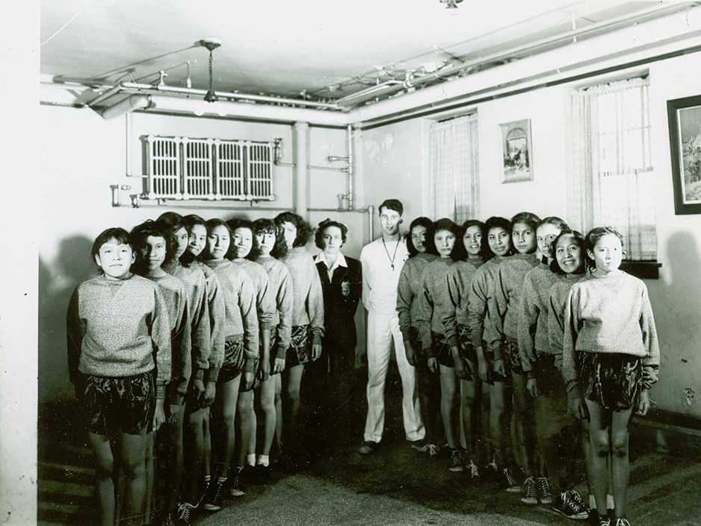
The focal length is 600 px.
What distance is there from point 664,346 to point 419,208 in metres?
2.72

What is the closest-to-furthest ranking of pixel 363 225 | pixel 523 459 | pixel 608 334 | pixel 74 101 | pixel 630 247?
pixel 608 334 → pixel 523 459 → pixel 630 247 → pixel 74 101 → pixel 363 225

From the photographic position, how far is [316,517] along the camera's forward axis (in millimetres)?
3263

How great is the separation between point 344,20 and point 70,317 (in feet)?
8.13

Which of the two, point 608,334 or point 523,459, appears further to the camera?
point 523,459

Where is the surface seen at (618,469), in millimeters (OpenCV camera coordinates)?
(1343, 1035, 3013)

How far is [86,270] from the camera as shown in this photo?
546 centimetres

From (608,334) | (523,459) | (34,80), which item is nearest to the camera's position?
(34,80)

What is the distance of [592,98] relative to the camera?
182 inches

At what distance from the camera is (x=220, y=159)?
6.03m

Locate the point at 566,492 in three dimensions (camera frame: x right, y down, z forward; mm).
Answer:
(1197, 1269, 3336)

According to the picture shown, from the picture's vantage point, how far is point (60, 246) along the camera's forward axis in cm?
533

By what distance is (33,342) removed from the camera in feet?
7.48

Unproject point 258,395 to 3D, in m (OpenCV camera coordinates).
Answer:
(-0.61, 0.89, 4.04)

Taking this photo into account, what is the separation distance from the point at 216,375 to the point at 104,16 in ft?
7.69

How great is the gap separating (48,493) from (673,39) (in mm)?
4721

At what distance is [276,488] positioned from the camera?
3.63m

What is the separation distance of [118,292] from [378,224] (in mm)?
4156

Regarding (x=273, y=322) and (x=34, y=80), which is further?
(x=273, y=322)

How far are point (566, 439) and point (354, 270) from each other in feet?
6.52

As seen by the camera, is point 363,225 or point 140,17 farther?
point 363,225

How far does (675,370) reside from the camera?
13.3ft

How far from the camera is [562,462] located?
360cm
